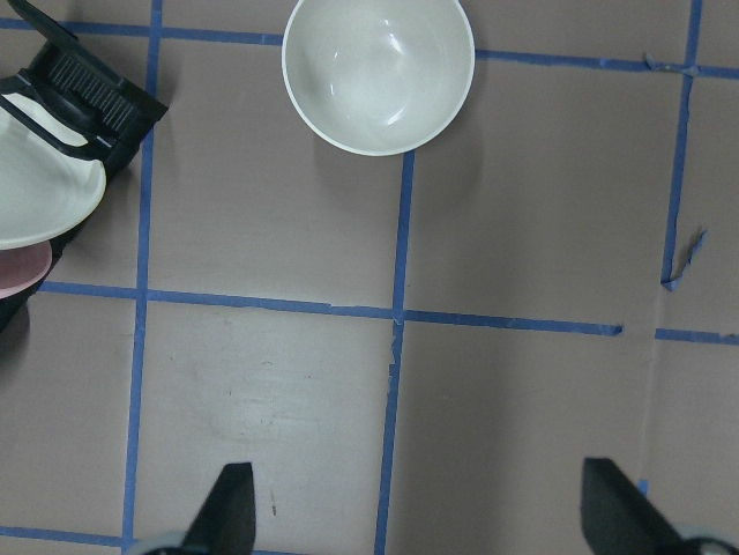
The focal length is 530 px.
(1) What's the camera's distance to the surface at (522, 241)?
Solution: 19.2 inches
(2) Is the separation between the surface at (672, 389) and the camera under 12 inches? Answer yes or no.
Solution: No
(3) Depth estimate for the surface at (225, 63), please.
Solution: 19.1 inches
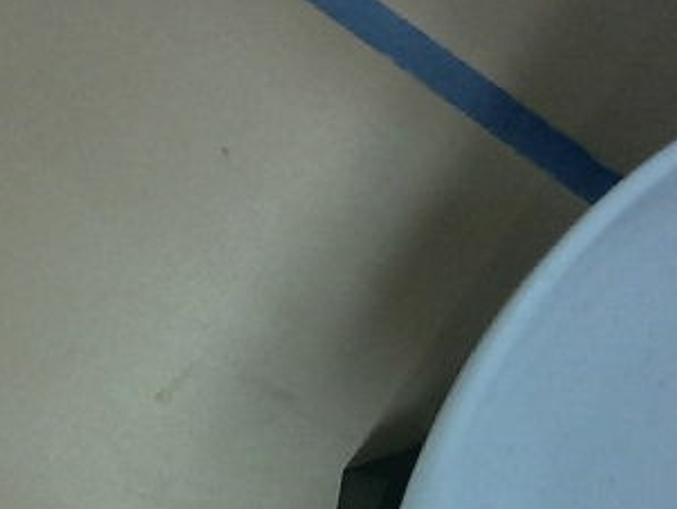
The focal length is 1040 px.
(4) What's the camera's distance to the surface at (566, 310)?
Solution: 7.4 inches
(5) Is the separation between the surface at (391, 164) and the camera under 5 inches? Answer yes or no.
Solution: No
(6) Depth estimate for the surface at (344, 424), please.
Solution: 11.3 inches
